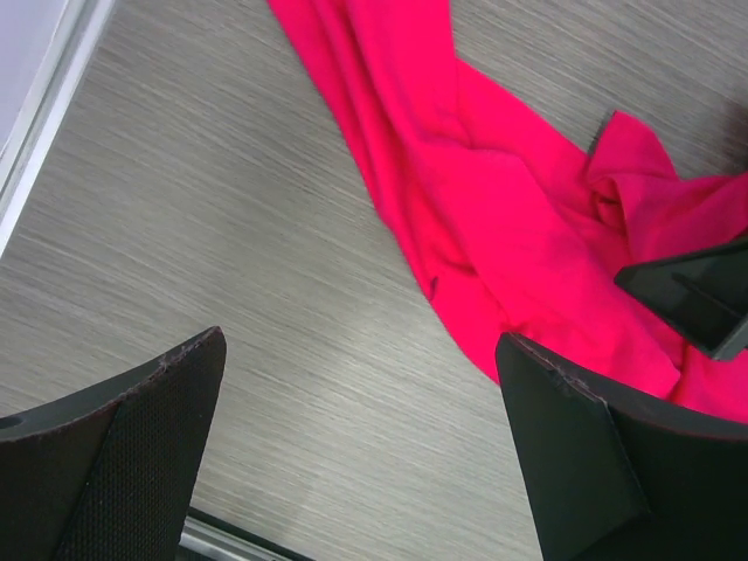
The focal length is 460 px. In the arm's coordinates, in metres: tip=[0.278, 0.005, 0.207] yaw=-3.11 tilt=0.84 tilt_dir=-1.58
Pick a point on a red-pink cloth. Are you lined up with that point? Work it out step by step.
Red-pink cloth: pixel (516, 227)
Going straight down, the gripper lands at: (355, 296)
Offset right in the image ≈ 0.113 m
Offset up in the image ≈ 0.050 m
Image right, in the arm's axes = (cos(yaw), sin(yaw)) = (cos(-3.11), sin(-3.11)) = (-1.000, -0.032)
Image up, in the arm's axes = (-sin(yaw), cos(yaw)) = (0.032, -1.000)
Move = offset right * image right + offset up * image up = 0.113 * (-1.000, -0.032) + 0.050 * (0.032, -1.000) = (-0.111, -0.054) m
Target = tip + move = (0.278, 0.005) + (-0.111, -0.054) = (0.167, -0.049) m
Distance to move = sqrt((-0.111)^2 + (-0.054)^2) = 0.123 m
Lined up (within 0.02 m)? 0.123 >= 0.02, so no
